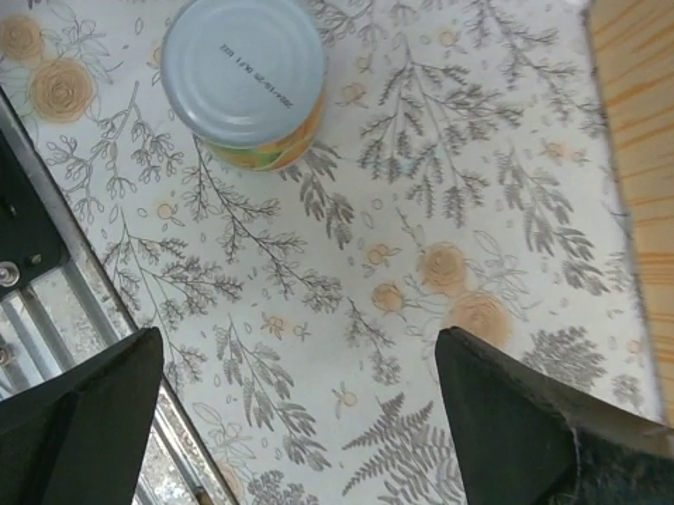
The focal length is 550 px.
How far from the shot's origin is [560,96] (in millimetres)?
351

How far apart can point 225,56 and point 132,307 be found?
0.16 metres

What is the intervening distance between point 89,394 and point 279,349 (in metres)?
0.24

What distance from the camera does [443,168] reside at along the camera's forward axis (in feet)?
1.13

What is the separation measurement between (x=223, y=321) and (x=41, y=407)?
0.25 m

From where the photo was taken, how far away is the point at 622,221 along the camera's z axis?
352 mm

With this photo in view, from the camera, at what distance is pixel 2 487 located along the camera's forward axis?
0.217ft

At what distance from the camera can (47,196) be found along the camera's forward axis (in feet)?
1.06

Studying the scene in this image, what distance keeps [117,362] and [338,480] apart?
0.26 metres

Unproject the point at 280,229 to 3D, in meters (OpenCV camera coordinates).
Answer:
(-0.035, -0.013, 0.334)

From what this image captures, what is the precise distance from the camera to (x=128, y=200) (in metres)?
0.33

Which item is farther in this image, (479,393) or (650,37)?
(650,37)

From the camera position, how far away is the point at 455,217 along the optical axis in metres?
0.34

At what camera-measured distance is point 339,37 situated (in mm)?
340

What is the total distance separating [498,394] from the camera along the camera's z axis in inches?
4.15

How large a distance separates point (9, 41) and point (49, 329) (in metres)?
0.18

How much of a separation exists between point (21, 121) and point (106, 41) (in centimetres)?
7.1

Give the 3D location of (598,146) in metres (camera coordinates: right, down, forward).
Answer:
(0.162, -0.065, 0.352)

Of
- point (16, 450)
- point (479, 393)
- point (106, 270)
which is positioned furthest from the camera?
point (106, 270)

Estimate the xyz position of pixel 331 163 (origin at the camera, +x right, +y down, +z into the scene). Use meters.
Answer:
(-0.004, -0.054, 0.338)

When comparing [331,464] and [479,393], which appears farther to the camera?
[331,464]

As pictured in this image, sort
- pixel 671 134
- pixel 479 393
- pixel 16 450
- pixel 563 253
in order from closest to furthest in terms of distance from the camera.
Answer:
pixel 16 450, pixel 479 393, pixel 671 134, pixel 563 253

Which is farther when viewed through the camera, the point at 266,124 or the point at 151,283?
the point at 151,283
